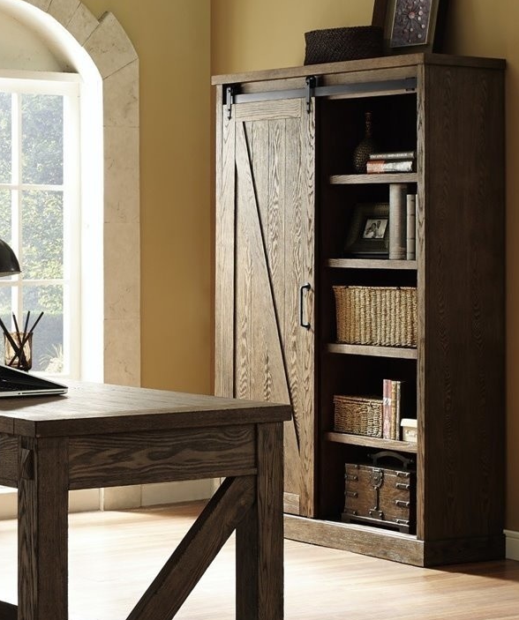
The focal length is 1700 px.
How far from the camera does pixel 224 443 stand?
4.24m

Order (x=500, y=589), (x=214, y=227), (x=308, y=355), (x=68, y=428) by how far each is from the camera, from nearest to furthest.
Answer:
(x=68, y=428)
(x=500, y=589)
(x=308, y=355)
(x=214, y=227)

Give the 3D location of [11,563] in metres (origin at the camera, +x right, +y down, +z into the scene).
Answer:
(-1.08, 1.10, 7.36)

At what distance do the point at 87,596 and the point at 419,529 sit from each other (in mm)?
1544

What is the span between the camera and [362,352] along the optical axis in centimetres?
771

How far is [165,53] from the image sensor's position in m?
9.61

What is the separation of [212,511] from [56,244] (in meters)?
5.41

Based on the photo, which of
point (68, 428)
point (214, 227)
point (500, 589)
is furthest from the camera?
point (214, 227)

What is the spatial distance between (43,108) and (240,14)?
4.10 ft

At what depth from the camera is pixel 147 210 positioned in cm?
953

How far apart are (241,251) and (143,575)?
205cm

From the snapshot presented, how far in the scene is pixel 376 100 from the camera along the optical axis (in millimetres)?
8316

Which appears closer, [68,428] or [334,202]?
[68,428]

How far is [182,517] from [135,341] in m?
1.04

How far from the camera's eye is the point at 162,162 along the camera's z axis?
9.61 metres

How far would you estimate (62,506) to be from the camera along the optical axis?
3.75m

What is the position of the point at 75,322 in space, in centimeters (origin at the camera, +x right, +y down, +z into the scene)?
(-103, 7, 952)

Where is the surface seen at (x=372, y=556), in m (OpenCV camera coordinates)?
(0.50, 1.10, 7.57)

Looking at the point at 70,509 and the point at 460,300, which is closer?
the point at 460,300

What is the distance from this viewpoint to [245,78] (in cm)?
839

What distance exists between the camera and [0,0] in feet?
29.4

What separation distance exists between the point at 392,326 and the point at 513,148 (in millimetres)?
950

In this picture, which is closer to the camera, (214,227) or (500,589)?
(500,589)
